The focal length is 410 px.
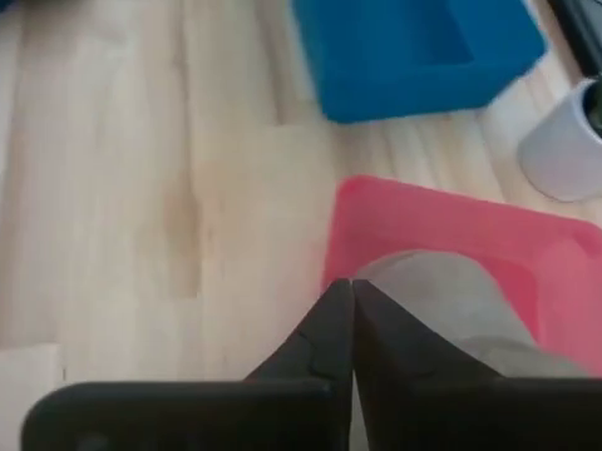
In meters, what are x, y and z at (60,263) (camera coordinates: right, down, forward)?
(-0.168, 0.027, 0.289)

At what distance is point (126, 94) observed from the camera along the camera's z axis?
0.347 metres

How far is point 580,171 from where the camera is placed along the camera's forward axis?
30.7 centimetres

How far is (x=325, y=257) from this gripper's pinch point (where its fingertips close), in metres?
0.199

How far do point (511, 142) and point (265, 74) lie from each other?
232mm

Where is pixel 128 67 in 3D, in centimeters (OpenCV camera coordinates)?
(-14.9, -13.8, 35.7)

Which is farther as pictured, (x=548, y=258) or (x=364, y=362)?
(x=548, y=258)

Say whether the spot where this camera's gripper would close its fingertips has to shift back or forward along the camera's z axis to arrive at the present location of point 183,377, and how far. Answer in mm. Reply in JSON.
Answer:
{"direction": "forward", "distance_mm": 159}

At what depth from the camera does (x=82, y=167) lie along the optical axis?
0.318 meters

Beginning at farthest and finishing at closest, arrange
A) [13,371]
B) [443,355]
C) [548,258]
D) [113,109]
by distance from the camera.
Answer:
[113,109] → [548,258] → [13,371] → [443,355]

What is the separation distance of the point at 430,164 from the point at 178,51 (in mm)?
246

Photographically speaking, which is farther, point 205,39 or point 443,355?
point 205,39

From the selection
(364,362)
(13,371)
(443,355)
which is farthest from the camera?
(13,371)

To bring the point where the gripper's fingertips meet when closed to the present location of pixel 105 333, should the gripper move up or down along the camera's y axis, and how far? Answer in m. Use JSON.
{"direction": "down", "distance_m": 0.053}

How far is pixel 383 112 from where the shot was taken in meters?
0.346

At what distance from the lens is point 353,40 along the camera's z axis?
15.36 inches

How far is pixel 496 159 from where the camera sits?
35.5 cm

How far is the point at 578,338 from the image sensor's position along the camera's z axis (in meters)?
0.279

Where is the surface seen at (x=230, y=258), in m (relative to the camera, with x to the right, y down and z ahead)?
(-0.052, 0.024, 0.301)

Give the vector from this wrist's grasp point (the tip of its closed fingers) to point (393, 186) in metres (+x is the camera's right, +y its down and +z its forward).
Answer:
(0.045, -0.044, 0.150)

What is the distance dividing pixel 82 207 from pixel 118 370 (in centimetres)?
12.3

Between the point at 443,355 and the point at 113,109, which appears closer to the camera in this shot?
the point at 443,355

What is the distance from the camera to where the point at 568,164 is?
0.310 m

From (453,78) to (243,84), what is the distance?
0.176m

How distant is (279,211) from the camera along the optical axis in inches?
12.54

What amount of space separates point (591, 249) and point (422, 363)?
278 mm

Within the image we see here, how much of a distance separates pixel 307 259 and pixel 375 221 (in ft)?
0.190
